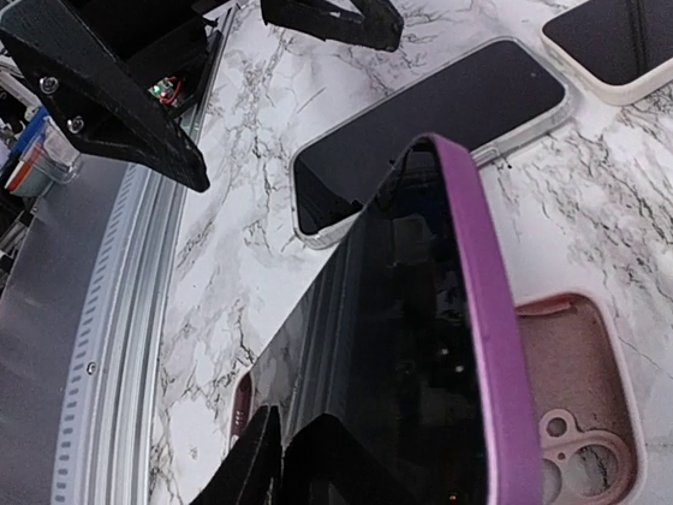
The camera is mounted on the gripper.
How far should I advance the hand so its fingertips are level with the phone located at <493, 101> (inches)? about 5.0 inches
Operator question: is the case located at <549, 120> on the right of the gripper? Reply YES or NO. YES
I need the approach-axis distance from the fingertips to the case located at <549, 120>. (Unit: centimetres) about 10.1 centimetres
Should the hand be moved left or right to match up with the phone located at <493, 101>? right
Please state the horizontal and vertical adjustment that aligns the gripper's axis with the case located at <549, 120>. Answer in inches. right by 3.7 inches, up by 2.1 inches
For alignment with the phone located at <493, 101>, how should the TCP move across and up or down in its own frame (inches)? right by 3.0 inches, up by 2.2 inches
